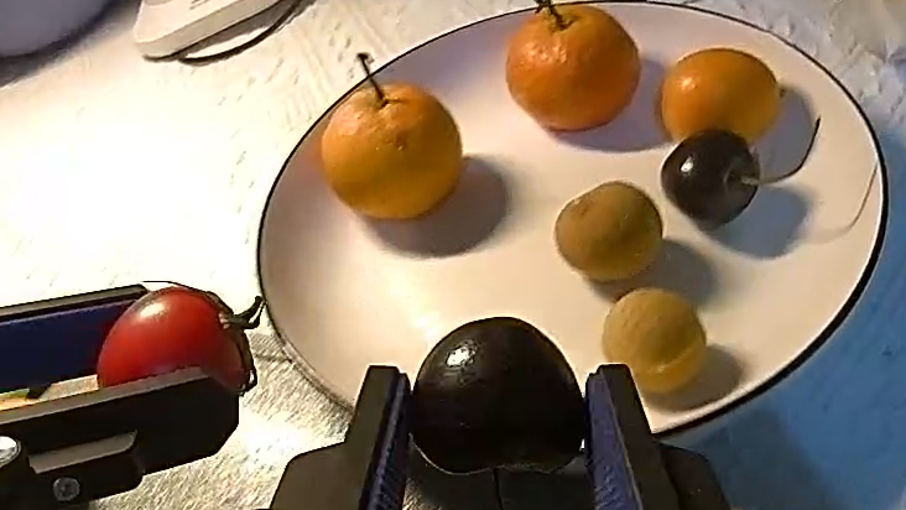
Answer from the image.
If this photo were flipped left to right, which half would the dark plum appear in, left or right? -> left
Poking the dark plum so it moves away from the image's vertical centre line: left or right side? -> left
